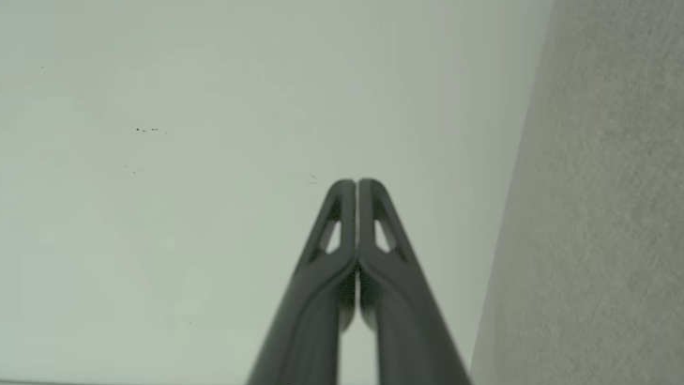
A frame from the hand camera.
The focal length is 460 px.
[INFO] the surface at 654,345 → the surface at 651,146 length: 8.9 cm
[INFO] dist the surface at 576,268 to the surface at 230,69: 38.7 cm
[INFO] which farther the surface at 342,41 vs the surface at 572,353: The surface at 342,41
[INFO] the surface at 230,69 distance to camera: 49.3 cm
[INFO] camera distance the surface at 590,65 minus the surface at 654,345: 4.7 cm
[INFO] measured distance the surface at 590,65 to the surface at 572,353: 17.4 cm
